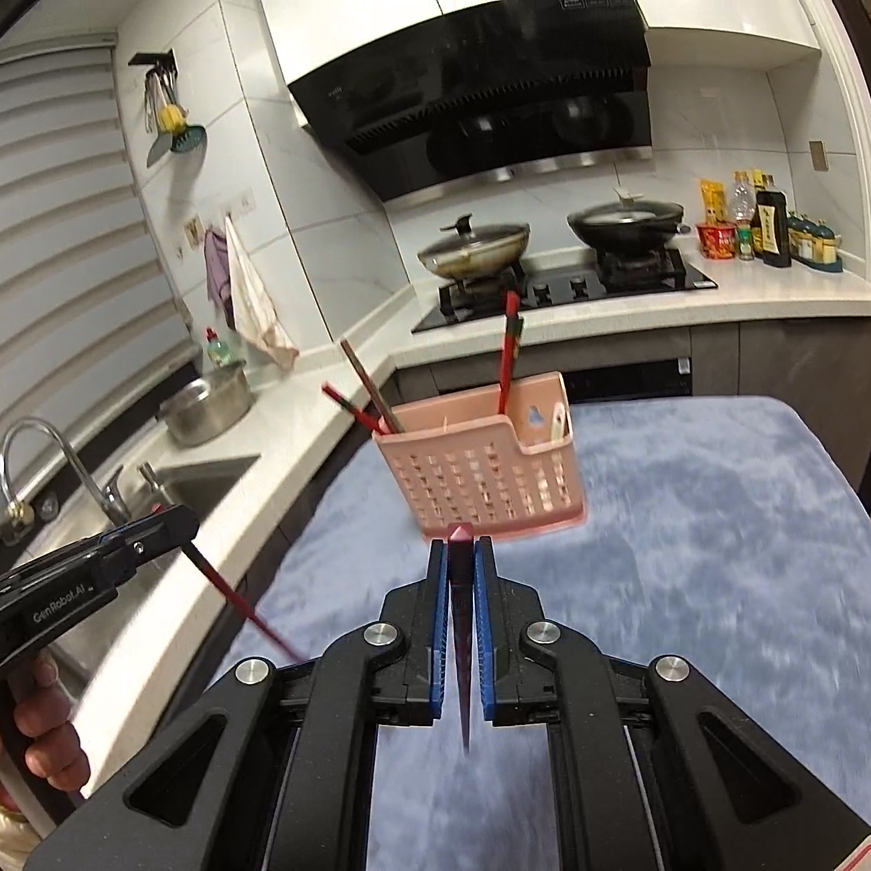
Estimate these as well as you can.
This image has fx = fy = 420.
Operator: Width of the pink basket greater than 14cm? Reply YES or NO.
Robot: YES
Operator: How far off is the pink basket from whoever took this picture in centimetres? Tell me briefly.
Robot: Roughly 39cm.
